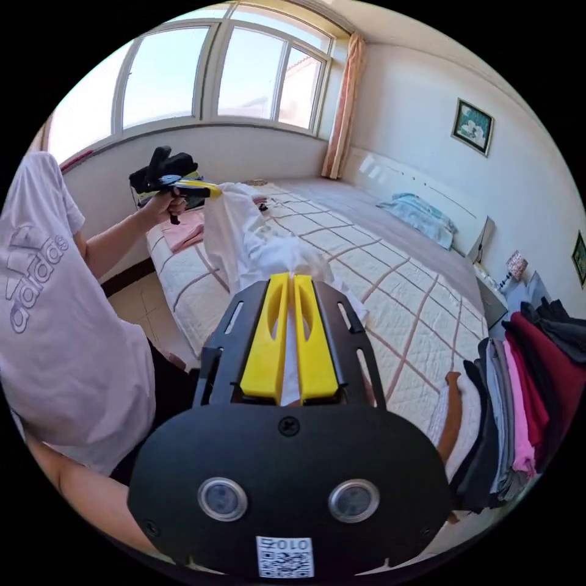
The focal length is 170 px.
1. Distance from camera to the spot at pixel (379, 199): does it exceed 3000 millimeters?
no
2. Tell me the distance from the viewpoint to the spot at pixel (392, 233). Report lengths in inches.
38.3
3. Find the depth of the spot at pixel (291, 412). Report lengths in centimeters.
4.8
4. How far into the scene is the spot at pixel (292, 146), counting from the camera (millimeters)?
1352
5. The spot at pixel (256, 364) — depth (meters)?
0.068
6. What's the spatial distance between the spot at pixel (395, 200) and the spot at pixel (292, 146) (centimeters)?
118.0
